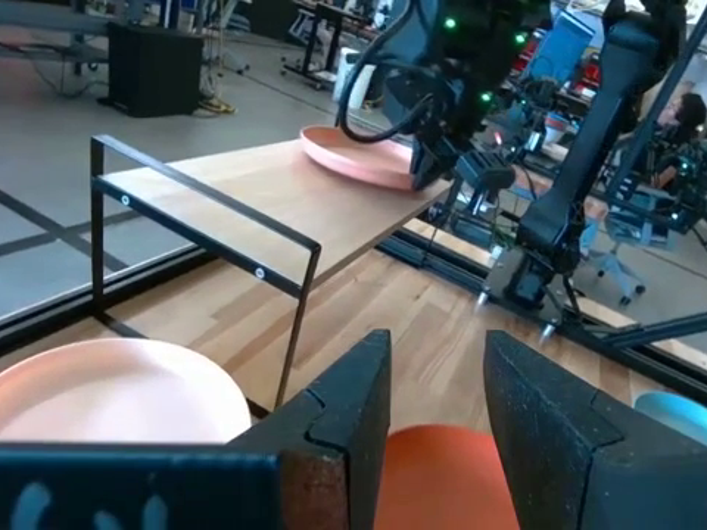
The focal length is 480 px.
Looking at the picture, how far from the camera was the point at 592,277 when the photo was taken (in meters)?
3.020

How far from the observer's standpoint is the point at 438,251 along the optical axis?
789mm

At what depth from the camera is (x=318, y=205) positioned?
473mm

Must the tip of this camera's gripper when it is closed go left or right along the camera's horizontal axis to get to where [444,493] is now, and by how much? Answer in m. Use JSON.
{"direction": "right", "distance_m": 0.054}

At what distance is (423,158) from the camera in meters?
0.515

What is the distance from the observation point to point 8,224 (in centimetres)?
207.5

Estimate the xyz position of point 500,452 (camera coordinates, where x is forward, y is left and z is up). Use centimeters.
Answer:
(9.1, -2.9, -3.7)

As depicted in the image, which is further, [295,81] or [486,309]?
[295,81]

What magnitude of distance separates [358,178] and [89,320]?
0.307m

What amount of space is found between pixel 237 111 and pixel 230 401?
14.471ft

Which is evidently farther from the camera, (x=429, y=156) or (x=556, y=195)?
(x=556, y=195)

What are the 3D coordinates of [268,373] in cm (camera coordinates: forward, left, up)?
(46.9, 8.0, -10.4)

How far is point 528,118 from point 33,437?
171.8 cm

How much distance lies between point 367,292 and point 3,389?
1.294ft

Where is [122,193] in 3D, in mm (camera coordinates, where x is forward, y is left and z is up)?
(390, 178, 56)

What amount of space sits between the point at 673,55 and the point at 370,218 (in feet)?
1.337

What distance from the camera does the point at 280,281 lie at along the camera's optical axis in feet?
1.140

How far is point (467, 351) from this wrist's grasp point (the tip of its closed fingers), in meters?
0.508

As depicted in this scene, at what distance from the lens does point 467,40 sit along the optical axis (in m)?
0.387

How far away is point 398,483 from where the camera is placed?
38.1cm

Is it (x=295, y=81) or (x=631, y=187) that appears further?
(x=295, y=81)

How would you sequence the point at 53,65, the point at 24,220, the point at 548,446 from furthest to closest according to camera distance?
the point at 53,65 → the point at 24,220 → the point at 548,446

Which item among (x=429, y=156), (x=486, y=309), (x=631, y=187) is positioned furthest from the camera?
(x=631, y=187)

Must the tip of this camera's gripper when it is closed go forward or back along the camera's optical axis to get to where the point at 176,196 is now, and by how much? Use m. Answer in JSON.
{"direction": "forward", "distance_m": 0.297}

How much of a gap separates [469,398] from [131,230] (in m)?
2.132

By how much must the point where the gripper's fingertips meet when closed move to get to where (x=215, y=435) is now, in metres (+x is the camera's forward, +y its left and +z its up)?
(0.286, 0.131, -0.117)

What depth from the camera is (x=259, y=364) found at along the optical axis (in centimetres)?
47.8
